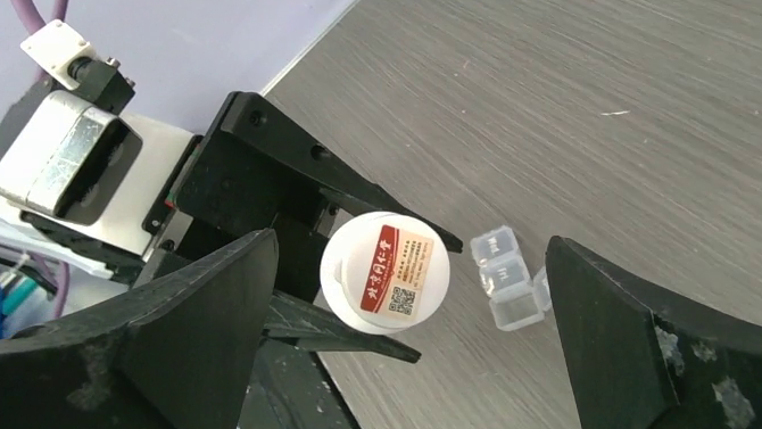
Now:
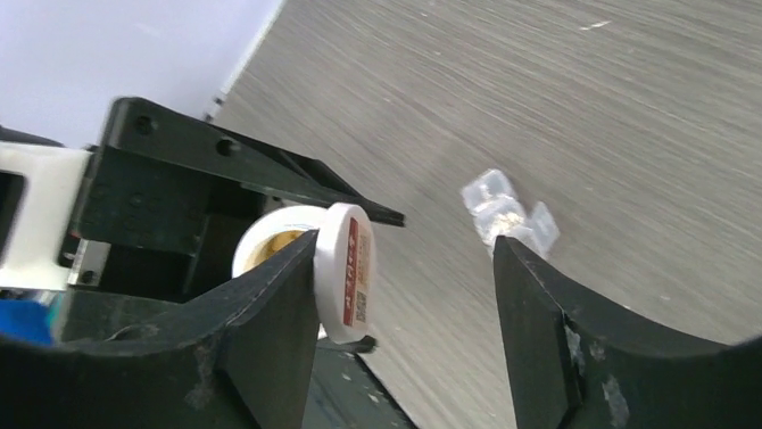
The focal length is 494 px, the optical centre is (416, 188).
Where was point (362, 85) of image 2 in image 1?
[385, 128]
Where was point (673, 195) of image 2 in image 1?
[672, 278]
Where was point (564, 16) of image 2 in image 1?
[588, 100]
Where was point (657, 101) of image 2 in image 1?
[666, 190]
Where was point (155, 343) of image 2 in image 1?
on the gripper
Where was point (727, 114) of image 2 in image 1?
[728, 212]
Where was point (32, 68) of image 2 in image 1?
hidden
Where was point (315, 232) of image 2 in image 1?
moved
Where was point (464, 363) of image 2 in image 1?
[445, 412]
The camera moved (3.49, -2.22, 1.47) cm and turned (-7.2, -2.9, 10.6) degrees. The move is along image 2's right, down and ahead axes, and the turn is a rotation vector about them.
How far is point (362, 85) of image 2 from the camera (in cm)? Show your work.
In image 1: (385, 128)
Lens distortion: small
Without the rotation = (385, 128) rotated by (7.2, 2.9, -10.6) degrees = (393, 69)
Shift in x = 393 − 362 = 31 px
Pixels from centre = 393 − 416 = -23 px
Depth = (focal length × move right − pixels from centre × move ahead) / shift = (494 × 3.49 − (-23) × 1.47) / 31 = (1724.06 − (-33.81)) / 31 = 1757.87 / 31 = 56.7 cm
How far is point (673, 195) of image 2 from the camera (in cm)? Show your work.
In image 1: (672, 278)
Lens distortion: small
Without the rotation = (672, 278) rotated by (7.2, 2.9, -10.6) degrees = (709, 165)
Shift in x = 709 − 673 = 36 px
Pixels from centre = 709 − 416 = 293 px
Depth = (focal length × move right − pixels from centre × move ahead) / shift = (494 × 3.49 − 293 × 1.47) / 36 = (1724.06 − 430.71) / 36 = 1293.35 / 36 = 35.9 cm
